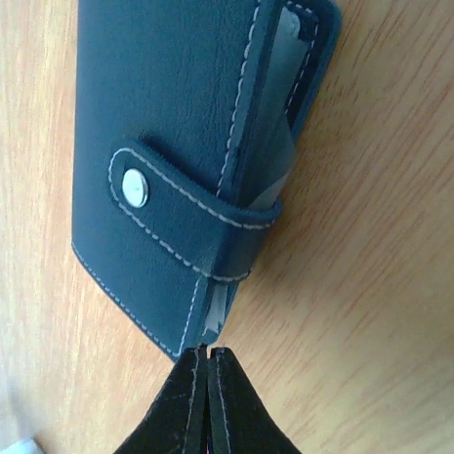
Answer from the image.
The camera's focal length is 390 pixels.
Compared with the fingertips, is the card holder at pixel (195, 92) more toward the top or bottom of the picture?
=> Top
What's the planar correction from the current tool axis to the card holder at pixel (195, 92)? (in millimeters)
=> Left: 3 mm, up: 64 mm
